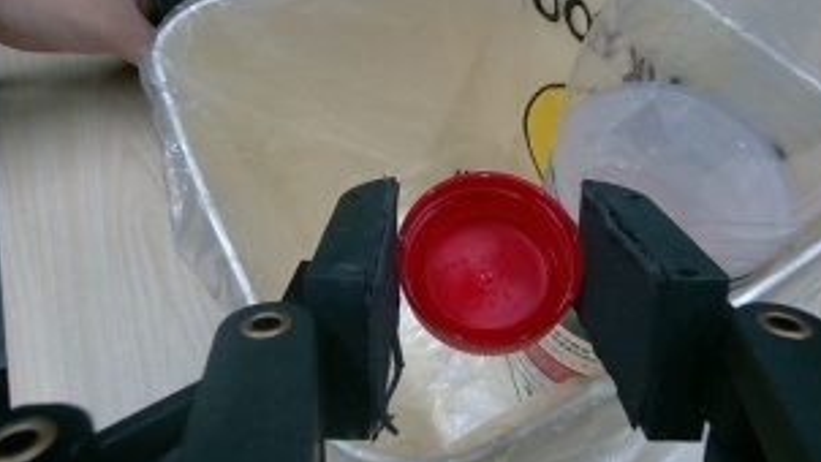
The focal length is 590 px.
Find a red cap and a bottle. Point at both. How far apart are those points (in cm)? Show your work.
Red cap: at (487, 237), depth ≈ 9.8 cm
Bottle: at (732, 85), depth ≈ 10.4 cm
Offset in the image plane ≈ 5.1 cm
Depth offset = 10.4 − 9.8 = 0.6 cm
Straight-line distance = √(offset in the image plane² + depth offset²) = √(5.1² + 0.6²) = 5.1 cm
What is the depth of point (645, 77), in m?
0.114
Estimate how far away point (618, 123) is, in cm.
12.3
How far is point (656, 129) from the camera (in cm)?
11.7
